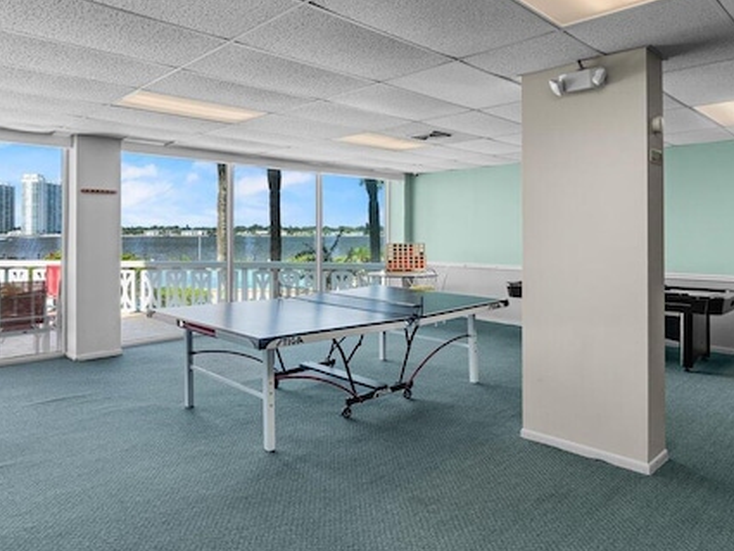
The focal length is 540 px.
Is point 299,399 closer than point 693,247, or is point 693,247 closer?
point 299,399

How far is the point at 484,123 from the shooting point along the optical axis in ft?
17.0

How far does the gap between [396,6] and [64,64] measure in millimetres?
2068

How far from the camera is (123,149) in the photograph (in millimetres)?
5686

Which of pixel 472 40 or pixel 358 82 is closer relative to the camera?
pixel 472 40

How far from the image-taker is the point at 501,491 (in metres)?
3.01

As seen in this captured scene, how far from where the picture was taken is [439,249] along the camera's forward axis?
30.3ft

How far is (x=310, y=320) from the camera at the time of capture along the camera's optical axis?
371 cm

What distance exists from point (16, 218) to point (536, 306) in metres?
10.3

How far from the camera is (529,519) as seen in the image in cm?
273

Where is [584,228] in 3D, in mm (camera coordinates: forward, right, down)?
(3414, 1288, -290)

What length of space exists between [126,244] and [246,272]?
29.1m

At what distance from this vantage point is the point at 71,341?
5.55m

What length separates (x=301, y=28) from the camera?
8.56ft

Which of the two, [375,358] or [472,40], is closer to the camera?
[472,40]

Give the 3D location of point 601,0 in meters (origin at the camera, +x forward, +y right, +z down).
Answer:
(2.55, 1.07, -1.27)

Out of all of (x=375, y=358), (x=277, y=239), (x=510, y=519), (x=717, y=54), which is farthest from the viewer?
(x=277, y=239)

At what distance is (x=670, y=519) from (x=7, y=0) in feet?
12.6

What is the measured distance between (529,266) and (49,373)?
4.42 m

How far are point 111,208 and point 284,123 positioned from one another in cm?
221

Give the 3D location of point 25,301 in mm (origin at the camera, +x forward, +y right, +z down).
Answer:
(5478, -3713, 285)

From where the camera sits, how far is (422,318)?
405 centimetres

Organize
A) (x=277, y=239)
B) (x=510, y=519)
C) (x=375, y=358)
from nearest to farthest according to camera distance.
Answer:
(x=510, y=519)
(x=375, y=358)
(x=277, y=239)
